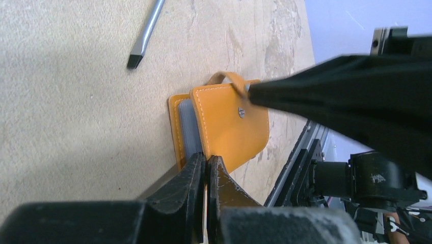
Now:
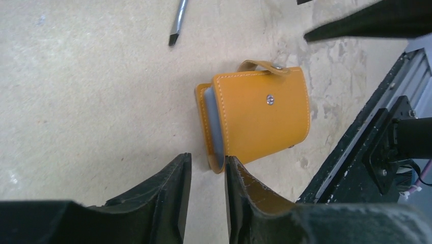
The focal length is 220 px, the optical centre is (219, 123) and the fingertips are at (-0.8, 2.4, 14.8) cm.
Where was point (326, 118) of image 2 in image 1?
[268, 160]
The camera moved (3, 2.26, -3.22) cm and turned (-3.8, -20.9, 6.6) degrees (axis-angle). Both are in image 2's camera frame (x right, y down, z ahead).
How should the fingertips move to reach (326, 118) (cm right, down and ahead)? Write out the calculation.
In image 1: (268, 160)
Lens distortion: small
Without the rotation = (268, 160) rotated by (3.8, 20.9, -6.6) degrees = (367, 138)
Shift in x = 367 − 326 = 41 px
Pixels from centre = 367 − 219 = 148 px
Depth = (focal length × move right − pixels from centre × move ahead) ÷ shift = (220 × 3 − 148 × (-3.22)) ÷ 41 = (660 − (-476.56)) ÷ 41 = 1136.56 ÷ 41 = 27.7 cm
Right of the camera ≈ 13.7 cm
Down from the camera ≈ -0.7 cm
From the fingertips = (right, down, depth) − fingertips = (13.7, -0.7, 27.7) − (-0.8, 2.4, 14.8) = (14.5, -3.1, 12.9) cm
Between the fingers? no
